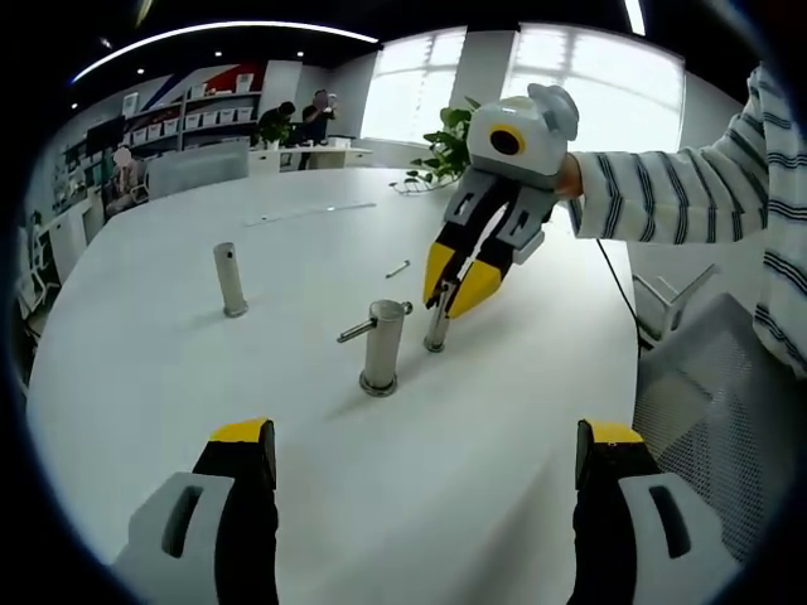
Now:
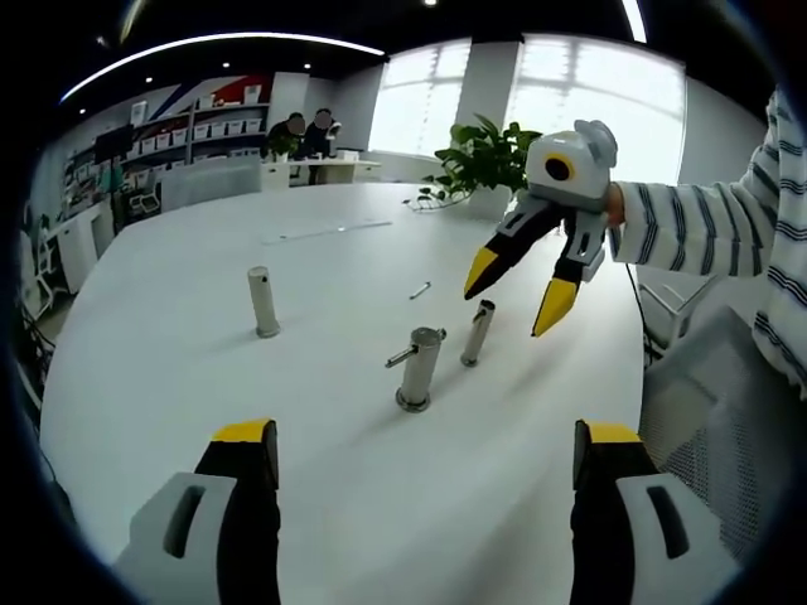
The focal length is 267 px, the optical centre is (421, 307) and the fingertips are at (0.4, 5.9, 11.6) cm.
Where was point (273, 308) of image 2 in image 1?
[240, 286]
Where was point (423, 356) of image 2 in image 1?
[383, 331]
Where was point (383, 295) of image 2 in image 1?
[359, 274]
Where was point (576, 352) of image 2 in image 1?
[557, 339]
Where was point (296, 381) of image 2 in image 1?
[260, 361]
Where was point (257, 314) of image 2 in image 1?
[224, 292]
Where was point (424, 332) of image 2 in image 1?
[386, 304]
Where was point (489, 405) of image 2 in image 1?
[460, 392]
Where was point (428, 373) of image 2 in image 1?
[392, 354]
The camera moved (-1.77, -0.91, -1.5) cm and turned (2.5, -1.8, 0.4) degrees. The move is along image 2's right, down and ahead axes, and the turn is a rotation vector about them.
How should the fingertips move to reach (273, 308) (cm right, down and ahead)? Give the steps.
Match in image 1: (240, 286)
Lens distortion: too large to triangulate
Depth ≈ 21.9 cm
Right of the camera ≈ -13.6 cm
Down from the camera ≈ 0.1 cm
From the fingertips = (right, down, depth) − fingertips = (-13.6, 0.1, 21.9) − (0.4, 5.9, 11.6) = (-14.0, -5.8, 10.3) cm
If I closed now, would that point be between the fingertips? no
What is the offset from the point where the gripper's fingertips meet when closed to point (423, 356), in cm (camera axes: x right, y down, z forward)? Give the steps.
Match in image 1: (383, 331)
Lens distortion: small
With the camera's turn undone = (383, 331) rotated by (-2.5, 1.8, -0.4) degrees = (392, 343)
Shift in x = 392 − 423 = -31 px
Pixels from centre = 392 − 421 = -29 px
Depth = (focal length × move right − pixels from centre × move ahead) ÷ shift = (267 × (-1.77) − (-29) × (-1.5)) ÷ (-31) = (-472.59 − 43.5) ÷ (-31) = -516.09 ÷ (-31) = 16.6 cm
Right of the camera = (x − centre x) × depth ÷ focal length = (423 − 421) × 16.6 ÷ 267 = 0.1 cm
Down from the camera = (y − centre y) × depth ÷ focal length = (356 − 307) × 16.6 ÷ 267 = 3.0 cm
From the fingertips = (right, down, depth) − fingertips = (0.1, 3.0, 16.6) − (0.4, 5.9, 11.6) = (-0.3, -2.9, 5.0) cm
If I closed now, would that point be between the fingertips? no
